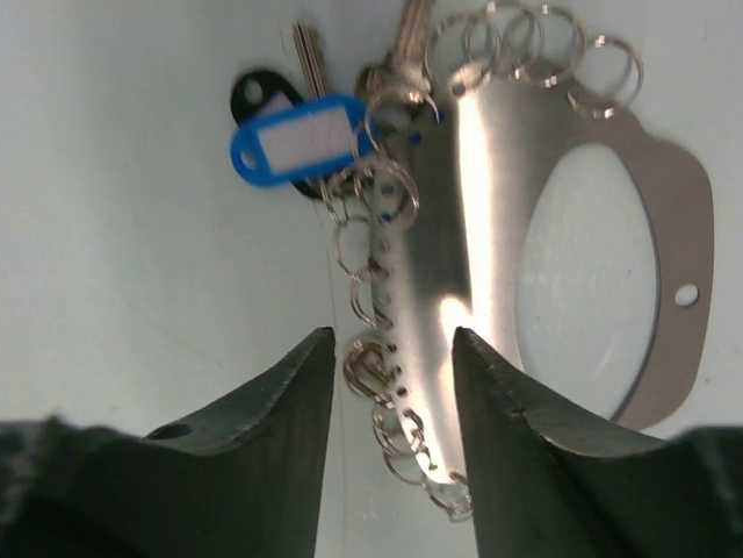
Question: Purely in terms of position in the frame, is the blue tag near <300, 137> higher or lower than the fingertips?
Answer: In the frame, the blue tag near <300, 137> appears higher than the fingertips.

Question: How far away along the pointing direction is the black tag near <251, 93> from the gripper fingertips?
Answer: It's 68 mm.

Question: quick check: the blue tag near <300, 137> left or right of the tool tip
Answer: Left, that's it.

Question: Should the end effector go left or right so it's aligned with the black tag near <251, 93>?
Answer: Left, as far as I can tell.

